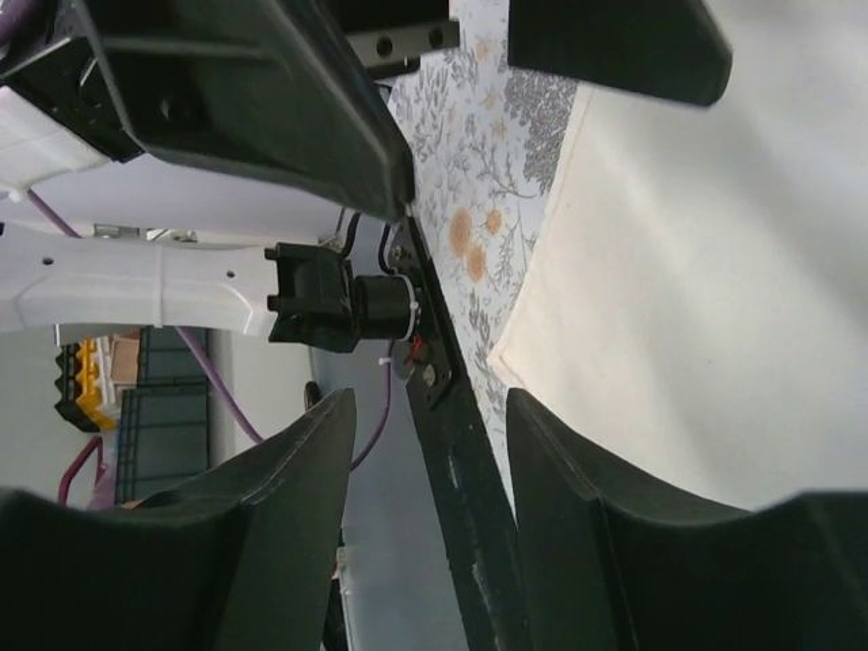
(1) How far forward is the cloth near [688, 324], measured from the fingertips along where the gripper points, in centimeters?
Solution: 7.3
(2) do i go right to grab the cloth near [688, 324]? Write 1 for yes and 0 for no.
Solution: 1
